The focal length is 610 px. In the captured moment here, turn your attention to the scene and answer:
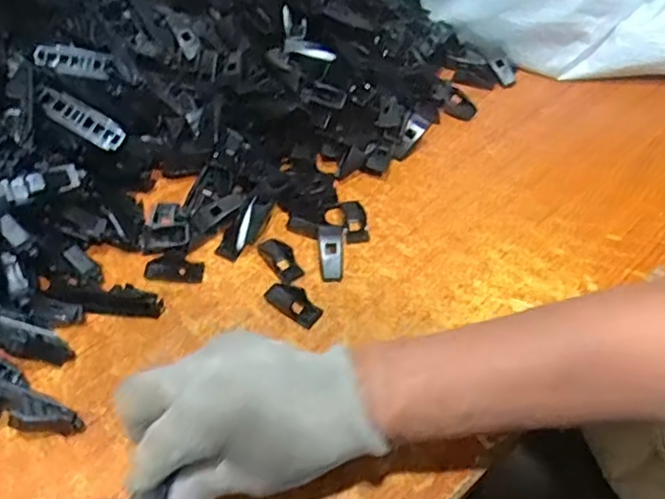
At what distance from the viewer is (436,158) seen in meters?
0.531

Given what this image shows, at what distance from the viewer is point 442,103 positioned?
56.8cm

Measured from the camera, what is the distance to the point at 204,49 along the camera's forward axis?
529 millimetres

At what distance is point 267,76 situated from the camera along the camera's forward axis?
19.62 inches

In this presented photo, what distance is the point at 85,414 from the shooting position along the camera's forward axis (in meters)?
0.372

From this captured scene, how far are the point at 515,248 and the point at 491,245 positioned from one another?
0.018 m

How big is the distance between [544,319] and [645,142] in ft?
1.098

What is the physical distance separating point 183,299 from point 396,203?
7.27 inches

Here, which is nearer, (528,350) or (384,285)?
(528,350)

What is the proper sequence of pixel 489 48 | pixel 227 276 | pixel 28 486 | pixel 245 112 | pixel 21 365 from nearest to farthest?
1. pixel 28 486
2. pixel 21 365
3. pixel 227 276
4. pixel 245 112
5. pixel 489 48

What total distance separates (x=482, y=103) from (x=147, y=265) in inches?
13.53

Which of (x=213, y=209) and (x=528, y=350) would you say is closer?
(x=528, y=350)

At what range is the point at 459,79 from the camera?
599 mm

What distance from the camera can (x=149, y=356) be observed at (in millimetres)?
402

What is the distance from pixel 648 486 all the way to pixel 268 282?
0.914 ft

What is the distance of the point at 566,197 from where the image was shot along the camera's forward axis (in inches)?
19.89

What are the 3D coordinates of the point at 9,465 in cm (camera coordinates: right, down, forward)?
(-18.7, 12.5, 35.2)

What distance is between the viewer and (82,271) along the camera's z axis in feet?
1.430

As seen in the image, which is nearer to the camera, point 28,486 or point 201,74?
point 28,486

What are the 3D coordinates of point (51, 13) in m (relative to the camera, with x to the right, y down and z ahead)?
(-0.231, -0.194, 0.502)

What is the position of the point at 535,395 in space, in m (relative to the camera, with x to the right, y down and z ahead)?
(0.100, 0.072, 0.301)

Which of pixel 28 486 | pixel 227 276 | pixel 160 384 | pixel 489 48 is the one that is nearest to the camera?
pixel 160 384

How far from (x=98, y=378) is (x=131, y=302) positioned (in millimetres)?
53
